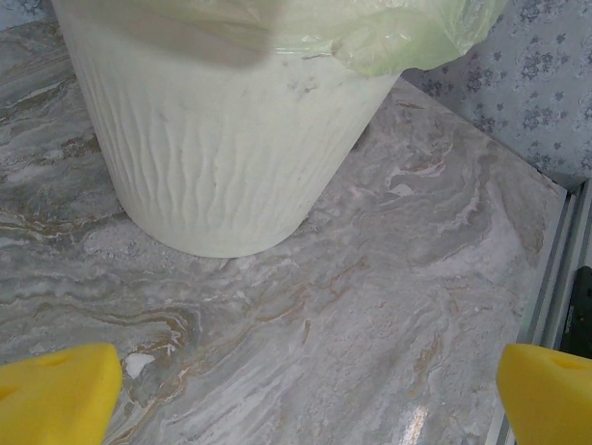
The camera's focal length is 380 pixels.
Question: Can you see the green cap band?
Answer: no

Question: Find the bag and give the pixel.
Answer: x=414, y=30

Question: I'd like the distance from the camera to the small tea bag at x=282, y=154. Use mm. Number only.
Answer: no small tea bag in this image

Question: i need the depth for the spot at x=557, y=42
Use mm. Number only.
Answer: 551

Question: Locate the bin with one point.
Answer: x=221, y=155

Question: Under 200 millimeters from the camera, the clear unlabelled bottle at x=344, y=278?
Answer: not found

